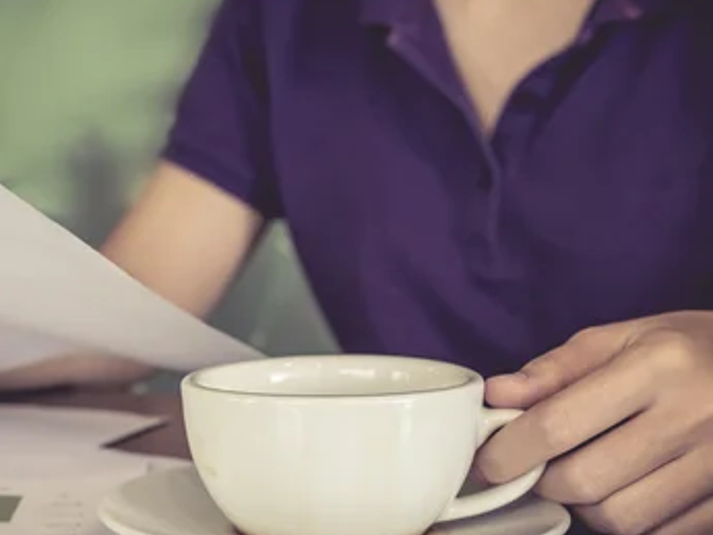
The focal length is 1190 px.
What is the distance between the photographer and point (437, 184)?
84 centimetres

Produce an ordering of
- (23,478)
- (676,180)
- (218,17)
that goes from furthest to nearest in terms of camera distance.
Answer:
1. (218,17)
2. (676,180)
3. (23,478)

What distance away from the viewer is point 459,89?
32.1 inches

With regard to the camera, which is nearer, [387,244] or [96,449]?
[96,449]

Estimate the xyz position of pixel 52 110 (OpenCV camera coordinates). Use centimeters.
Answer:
(-36, -19, 139)

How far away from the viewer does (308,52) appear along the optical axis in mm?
898

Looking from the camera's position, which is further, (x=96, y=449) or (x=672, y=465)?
(x=96, y=449)

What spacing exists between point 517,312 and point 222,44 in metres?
0.33

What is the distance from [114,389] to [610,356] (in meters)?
0.52

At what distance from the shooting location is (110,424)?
69cm

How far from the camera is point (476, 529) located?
0.42m

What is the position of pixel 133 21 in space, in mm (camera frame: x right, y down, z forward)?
(-261, -288, 1387)

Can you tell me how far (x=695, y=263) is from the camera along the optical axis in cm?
81

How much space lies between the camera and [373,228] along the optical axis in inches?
34.3

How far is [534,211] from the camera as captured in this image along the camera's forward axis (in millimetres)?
810

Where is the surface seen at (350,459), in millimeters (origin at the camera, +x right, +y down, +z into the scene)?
(-2, 60, 373)

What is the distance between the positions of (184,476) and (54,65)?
994 millimetres

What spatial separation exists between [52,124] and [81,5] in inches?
5.7

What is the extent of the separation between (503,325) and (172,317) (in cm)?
34

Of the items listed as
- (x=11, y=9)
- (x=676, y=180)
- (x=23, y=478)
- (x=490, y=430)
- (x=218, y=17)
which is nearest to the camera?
(x=490, y=430)

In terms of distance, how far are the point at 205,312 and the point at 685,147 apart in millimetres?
407

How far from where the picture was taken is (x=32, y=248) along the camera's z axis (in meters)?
0.50

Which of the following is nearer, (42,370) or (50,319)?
(50,319)
